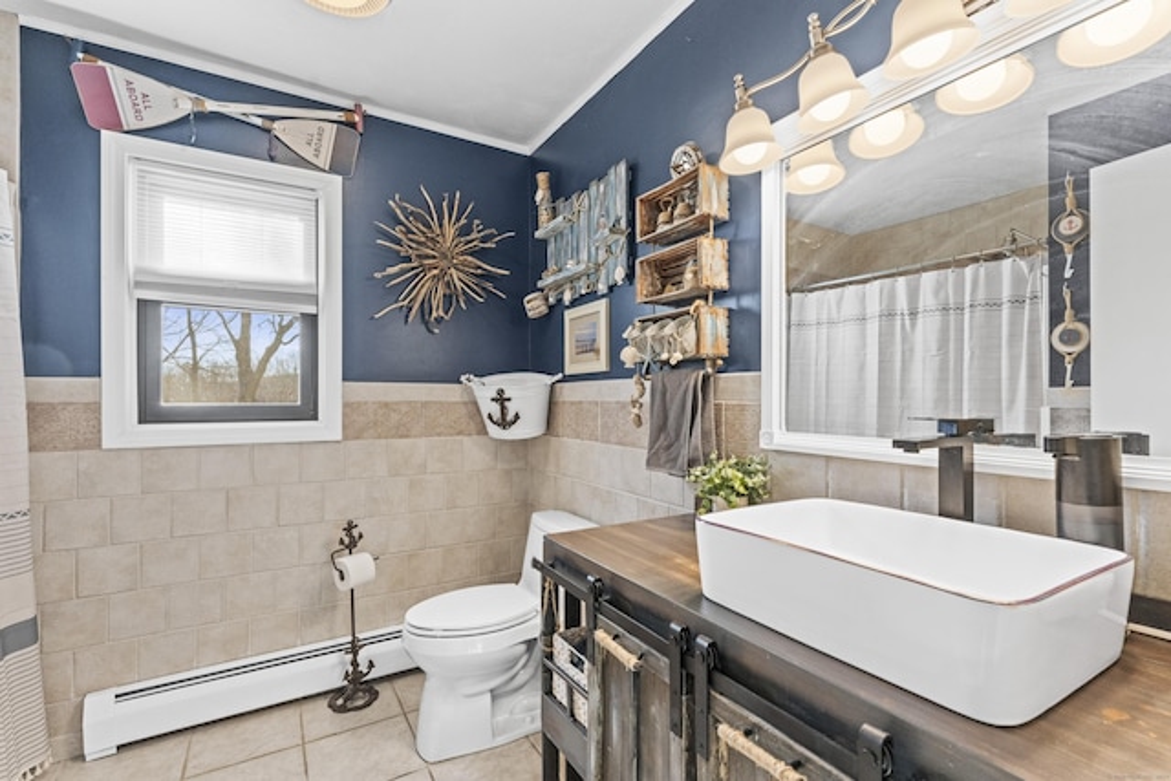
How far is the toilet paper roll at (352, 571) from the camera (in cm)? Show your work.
Edges: (333, 572), (376, 572)
Real span ≈ 17.7 cm
Apparent span = 376 - 333 = 43 px
Focal length ≈ 560 px
Depth = focal length · real span / apparent span = 560 · 17.7 / 43 = 230.5 cm
